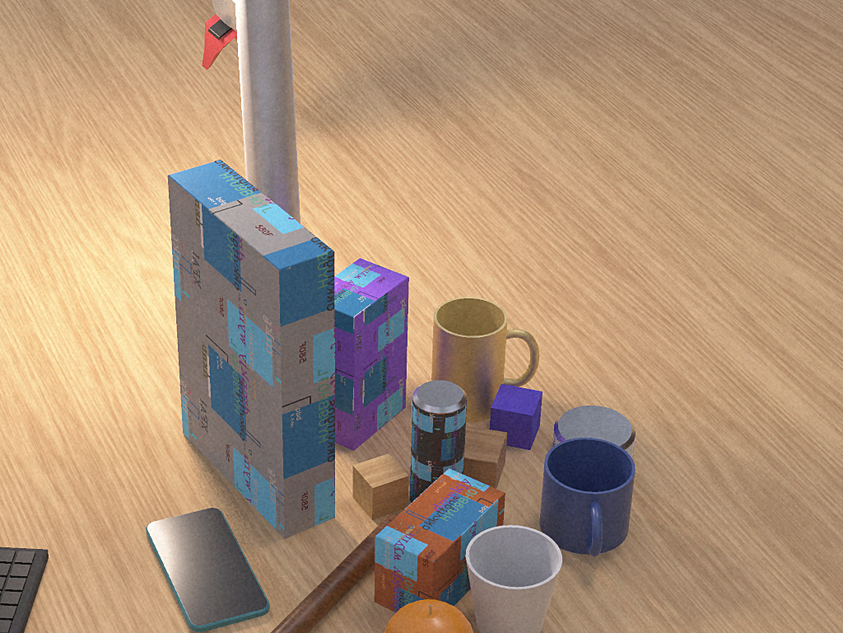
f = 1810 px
Range to the cube at (517,414) in meters? Answer in JSON.
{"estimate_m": 1.88}
How far apart, point to point, are the cube at (517,414) and the surface at (239,261) in meters? Answer in JSON.
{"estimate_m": 0.38}
Tell me how far into the scene the mug at (476,351) sits, measured from the camera. In meters, please. Answer in JSON.
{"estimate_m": 1.89}
